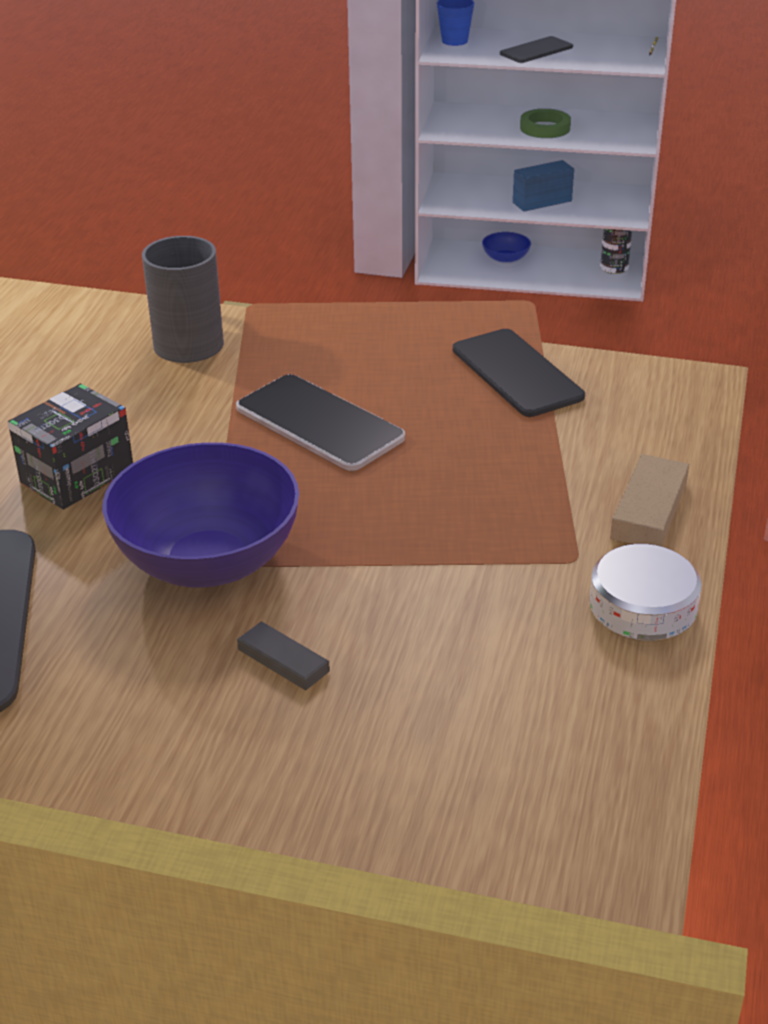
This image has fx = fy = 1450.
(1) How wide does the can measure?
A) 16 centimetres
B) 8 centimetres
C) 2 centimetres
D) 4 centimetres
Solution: B)
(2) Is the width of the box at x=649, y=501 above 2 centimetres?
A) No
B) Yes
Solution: B)
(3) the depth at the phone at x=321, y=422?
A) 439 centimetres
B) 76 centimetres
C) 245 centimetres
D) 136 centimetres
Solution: D)
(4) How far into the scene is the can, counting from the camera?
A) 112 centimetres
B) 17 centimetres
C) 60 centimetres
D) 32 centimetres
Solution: A)
